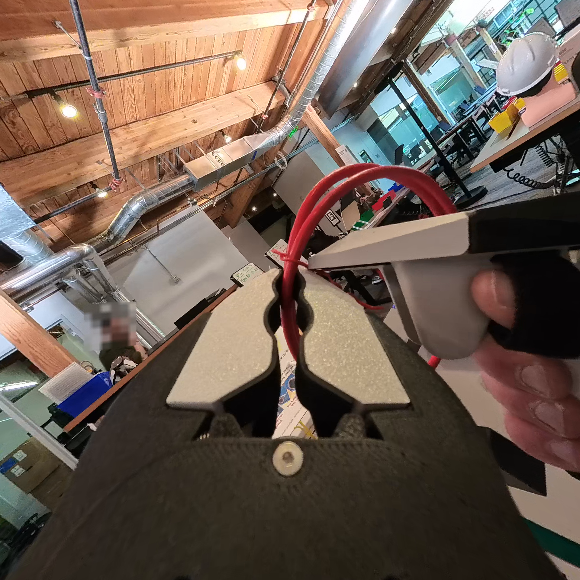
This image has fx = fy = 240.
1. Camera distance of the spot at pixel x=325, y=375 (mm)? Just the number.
70
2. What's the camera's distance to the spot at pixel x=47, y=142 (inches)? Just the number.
94.1
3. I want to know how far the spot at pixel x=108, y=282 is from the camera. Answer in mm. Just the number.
3446
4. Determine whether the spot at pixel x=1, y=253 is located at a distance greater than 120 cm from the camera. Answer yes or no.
yes
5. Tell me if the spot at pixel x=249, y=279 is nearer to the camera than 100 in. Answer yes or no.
yes
